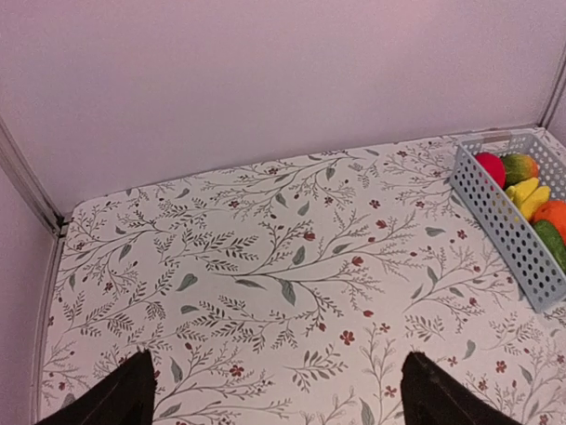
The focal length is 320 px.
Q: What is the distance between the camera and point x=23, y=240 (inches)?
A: 15.9 inches.
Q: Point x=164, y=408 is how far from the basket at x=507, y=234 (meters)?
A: 0.484 meters.
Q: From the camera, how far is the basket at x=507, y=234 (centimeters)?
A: 36.7 centimeters.
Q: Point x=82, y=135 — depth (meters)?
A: 0.417 meters.
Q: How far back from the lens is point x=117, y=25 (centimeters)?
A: 32.4 centimeters.
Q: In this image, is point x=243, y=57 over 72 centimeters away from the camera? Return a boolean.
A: False
